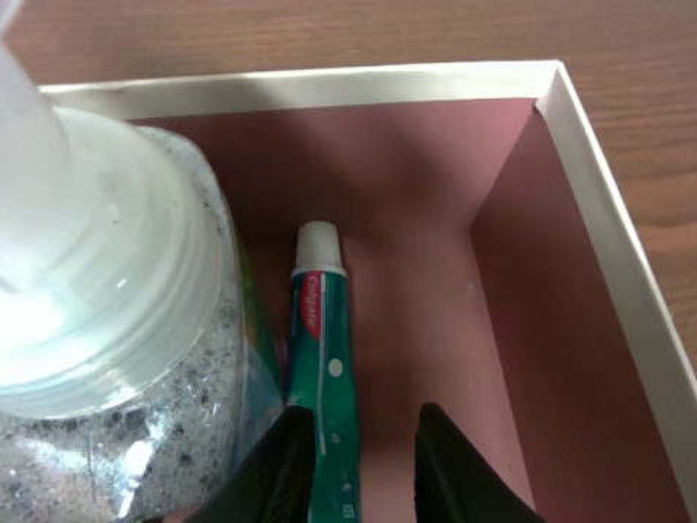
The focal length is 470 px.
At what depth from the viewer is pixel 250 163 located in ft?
0.473

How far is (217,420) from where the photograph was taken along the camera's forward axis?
75 millimetres

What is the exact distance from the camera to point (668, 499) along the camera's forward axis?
0.304 ft

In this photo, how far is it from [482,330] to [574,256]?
7.0 cm

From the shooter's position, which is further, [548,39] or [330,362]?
[548,39]

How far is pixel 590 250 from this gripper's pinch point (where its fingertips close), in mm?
71

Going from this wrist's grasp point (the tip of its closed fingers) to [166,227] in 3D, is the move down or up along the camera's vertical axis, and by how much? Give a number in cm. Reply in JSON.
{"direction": "up", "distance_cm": 3.8}

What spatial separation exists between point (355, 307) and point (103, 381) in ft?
0.427

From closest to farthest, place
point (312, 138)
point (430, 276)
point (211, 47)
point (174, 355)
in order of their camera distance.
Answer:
point (174, 355) → point (312, 138) → point (430, 276) → point (211, 47)

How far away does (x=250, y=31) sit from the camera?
25.3cm

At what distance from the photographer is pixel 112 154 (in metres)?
0.059

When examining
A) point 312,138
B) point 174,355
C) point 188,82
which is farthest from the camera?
point 312,138

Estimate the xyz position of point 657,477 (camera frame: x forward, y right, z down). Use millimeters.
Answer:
(95, 64, 45)

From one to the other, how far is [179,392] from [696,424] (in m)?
0.092

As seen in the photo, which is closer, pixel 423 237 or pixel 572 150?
pixel 572 150

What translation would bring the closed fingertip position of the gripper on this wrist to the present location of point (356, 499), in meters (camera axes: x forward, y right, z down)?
(0.051, 0.002, 0.040)

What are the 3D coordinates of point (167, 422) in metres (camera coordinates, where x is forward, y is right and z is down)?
(0.070, -0.027, 0.024)

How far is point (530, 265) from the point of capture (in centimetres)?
14.5

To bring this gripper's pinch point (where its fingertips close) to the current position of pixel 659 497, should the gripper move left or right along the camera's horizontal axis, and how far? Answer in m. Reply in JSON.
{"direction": "right", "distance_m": 0.064}

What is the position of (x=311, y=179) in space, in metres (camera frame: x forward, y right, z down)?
(0.157, -0.012, -0.027)

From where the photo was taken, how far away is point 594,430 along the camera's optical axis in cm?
11.8

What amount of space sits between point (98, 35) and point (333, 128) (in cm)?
19.0

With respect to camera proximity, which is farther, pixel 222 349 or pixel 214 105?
pixel 214 105

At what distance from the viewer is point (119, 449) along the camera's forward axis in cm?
6.9

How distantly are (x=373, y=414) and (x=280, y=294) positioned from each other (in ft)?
0.189

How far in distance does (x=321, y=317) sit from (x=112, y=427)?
0.102 metres

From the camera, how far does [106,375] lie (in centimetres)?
6.0
